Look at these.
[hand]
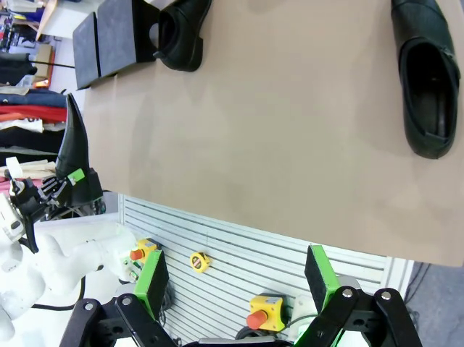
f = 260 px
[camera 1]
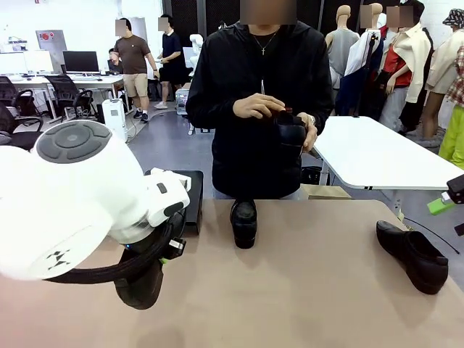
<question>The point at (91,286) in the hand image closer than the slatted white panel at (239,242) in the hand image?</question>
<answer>No</answer>
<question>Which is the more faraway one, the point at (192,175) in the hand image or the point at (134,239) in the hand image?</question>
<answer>The point at (134,239) in the hand image</answer>
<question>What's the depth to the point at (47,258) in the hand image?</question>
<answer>Roughly 26.5 inches</answer>
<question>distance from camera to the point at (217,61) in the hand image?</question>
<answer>Roughly 19.8 inches</answer>
